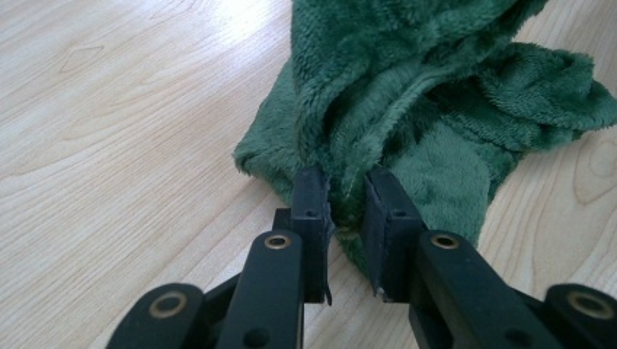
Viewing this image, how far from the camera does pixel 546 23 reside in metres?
0.205

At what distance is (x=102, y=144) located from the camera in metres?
0.176

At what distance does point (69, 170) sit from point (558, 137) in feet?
0.788

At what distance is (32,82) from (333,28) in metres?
0.210

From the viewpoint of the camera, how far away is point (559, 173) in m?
0.156

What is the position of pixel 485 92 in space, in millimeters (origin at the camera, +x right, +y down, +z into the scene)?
(83, -39, 148)

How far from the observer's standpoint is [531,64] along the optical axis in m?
0.144

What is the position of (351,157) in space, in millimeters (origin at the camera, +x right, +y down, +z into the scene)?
(13, -5, 98)

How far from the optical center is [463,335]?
0.050m

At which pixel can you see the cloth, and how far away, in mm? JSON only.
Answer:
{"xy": [379, 109], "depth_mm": 99}

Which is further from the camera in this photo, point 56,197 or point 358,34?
point 56,197

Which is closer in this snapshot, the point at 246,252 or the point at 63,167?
the point at 246,252

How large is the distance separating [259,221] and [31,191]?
0.123 meters

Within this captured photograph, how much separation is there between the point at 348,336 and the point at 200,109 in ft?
0.467

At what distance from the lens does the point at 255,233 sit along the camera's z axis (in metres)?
0.149

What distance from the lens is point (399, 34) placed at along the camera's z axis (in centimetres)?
9.6

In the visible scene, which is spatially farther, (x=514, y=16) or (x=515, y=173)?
(x=515, y=173)

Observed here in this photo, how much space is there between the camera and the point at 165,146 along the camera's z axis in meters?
0.174
